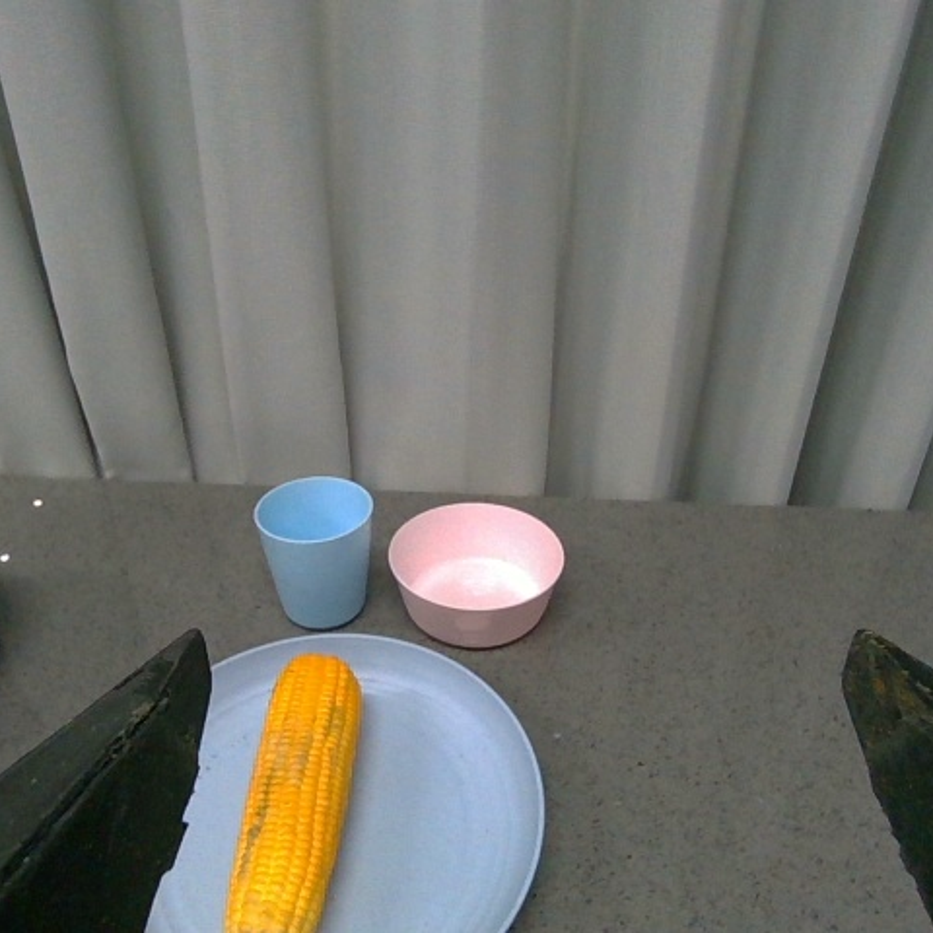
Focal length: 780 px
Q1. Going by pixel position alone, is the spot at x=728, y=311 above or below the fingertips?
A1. above

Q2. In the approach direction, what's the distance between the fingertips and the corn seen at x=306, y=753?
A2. 186 mm

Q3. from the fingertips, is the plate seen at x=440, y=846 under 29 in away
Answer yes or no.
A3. yes

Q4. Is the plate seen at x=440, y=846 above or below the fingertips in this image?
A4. below

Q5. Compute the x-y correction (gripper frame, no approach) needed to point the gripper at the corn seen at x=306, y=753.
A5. left 79 mm; down 240 mm

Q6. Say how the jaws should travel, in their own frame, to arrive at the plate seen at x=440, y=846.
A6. left 12 mm; down 284 mm; forward 165 mm

